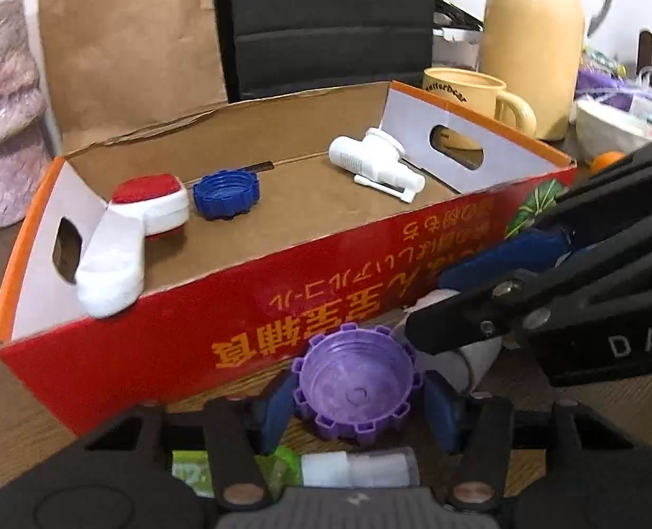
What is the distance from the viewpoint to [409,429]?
0.503 ft

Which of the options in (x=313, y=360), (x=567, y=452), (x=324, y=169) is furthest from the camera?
(x=324, y=169)

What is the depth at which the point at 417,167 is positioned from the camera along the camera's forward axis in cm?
36.1

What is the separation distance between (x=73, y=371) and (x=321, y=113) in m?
0.316

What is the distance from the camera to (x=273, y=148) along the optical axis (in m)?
0.365

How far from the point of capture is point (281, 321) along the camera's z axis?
170 mm

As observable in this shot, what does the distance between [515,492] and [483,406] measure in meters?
0.069

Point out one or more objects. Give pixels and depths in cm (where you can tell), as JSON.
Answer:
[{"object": "green bottle", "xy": [285, 465], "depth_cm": 12.4}, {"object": "table", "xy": [5, 437]}, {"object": "purple cap", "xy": [357, 390], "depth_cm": 15.5}, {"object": "brown bag", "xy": [132, 21], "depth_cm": 32.8}, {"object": "mug", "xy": [468, 95], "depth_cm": 36.9}, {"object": "black bag", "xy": [325, 6], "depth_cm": 37.2}]

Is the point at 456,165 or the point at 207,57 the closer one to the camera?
the point at 456,165

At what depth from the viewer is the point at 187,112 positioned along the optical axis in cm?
39.8

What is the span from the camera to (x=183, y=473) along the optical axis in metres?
0.115

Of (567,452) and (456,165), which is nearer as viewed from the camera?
(567,452)

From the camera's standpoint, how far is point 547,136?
442 mm

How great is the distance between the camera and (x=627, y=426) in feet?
0.464

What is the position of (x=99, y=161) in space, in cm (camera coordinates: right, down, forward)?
(-20.0, -9.1, 29.4)

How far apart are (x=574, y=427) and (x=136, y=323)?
0.471 ft

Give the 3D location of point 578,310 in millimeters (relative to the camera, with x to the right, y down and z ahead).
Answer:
(55, 10, 73)

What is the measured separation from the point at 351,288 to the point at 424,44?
1.356 ft
